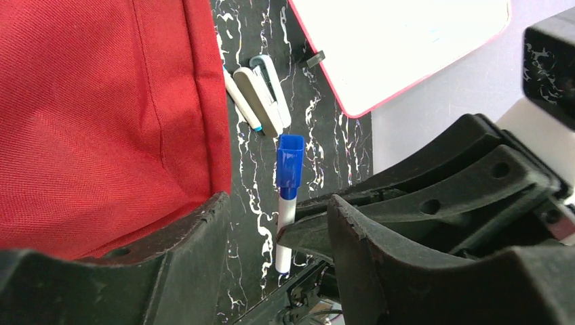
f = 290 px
Query: Which word, left or right, makes 'the white pen at (241, 101) is not to the ___ of the gripper' false from the camera's view? Format: JSON
Result: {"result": "left"}
Query: To back off from the white pen at (241, 101), should the gripper head left or right in the camera's view? Format: JSON
Result: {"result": "right"}
